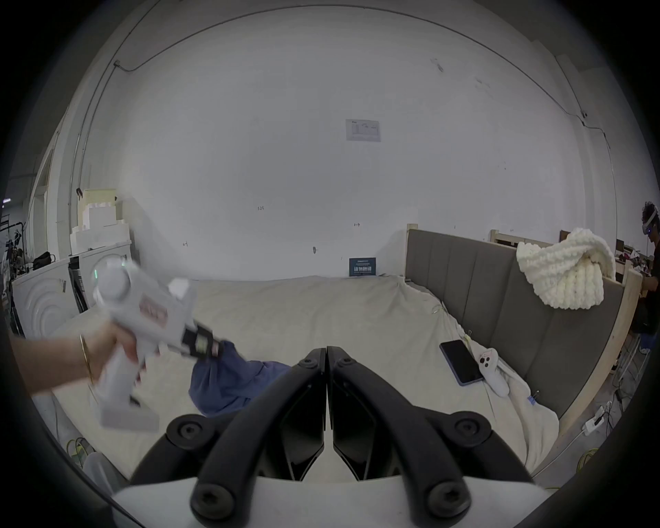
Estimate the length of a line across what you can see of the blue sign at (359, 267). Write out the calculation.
True span ~ 17.4 cm
Endpoints: (349, 267), (375, 267)
Apparent span = 375 - 349 = 26 px
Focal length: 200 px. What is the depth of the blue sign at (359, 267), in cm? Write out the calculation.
Distance = focal length * true span / apparent span = 200 * 17.4 / 26 = 133.8 cm
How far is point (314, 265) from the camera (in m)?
1.252
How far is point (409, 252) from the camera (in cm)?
109.2
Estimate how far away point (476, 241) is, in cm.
51.8
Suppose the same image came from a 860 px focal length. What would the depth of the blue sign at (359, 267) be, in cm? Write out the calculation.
Distance = focal length * true span / apparent span = 860 * 17.4 / 26 = 575.5 cm
